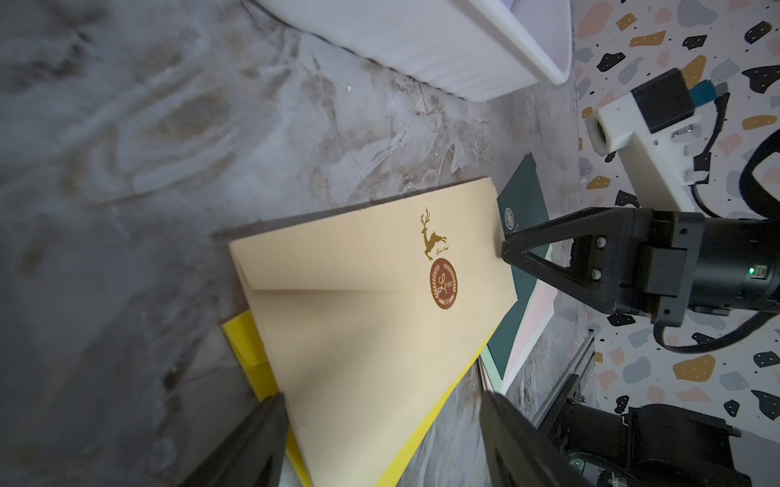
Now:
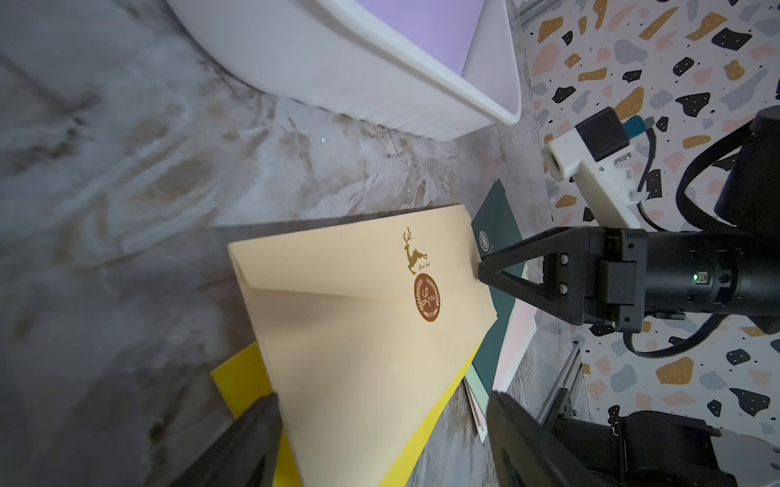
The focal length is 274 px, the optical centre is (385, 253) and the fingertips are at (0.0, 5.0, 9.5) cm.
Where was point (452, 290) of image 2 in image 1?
[471, 274]
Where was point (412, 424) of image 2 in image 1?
[421, 412]
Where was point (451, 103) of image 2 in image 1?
[497, 51]
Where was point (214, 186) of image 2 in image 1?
[231, 128]
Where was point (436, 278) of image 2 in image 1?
[454, 262]
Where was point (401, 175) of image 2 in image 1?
[430, 136]
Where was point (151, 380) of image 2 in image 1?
[164, 327]
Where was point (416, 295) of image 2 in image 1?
[432, 282]
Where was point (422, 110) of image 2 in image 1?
[460, 60]
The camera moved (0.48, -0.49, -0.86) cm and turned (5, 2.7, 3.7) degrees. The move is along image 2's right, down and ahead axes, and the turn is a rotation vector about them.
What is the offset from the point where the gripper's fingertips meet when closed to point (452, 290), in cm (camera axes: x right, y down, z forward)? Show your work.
Same point in image 1: (471, 274)
Lens distortion: small
Without the rotation = (471, 274) rotated by (-5, -2.7, -3.7) degrees = (460, 293)
Disparity in x = 460 − 452 = 8 px, too small to triangulate
Depth ≈ 21.0 cm
Right of the camera ≈ 5.2 cm
Down from the camera ≈ 2.7 cm
Offset = (right, down, depth) − fingertips = (5.2, 2.7, 21.0) − (0.0, 5.0, 9.5) = (5.2, -2.3, 11.5) cm
If I closed now, would that point be between the fingertips? no
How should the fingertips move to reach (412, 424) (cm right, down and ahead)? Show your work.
Same point in image 1: (421, 412)
Lens distortion: small, but non-square pixels can throw off triangulation
Depth ≈ 15.2 cm
Right of the camera ≈ 1.5 cm
Down from the camera ≈ 8.9 cm
Offset = (right, down, depth) − fingertips = (1.5, 8.9, 15.2) − (0.0, 5.0, 9.5) = (1.5, 3.9, 5.7) cm
If I closed now, would that point be between the fingertips? no
